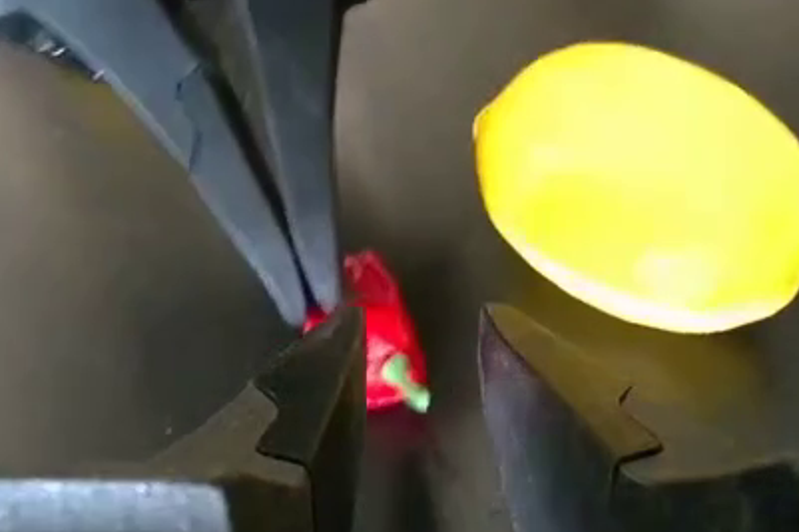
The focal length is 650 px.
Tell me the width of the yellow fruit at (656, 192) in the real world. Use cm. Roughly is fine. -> My estimate is 6 cm.
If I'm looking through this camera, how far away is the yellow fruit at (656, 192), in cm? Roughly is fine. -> I'd estimate 11 cm.
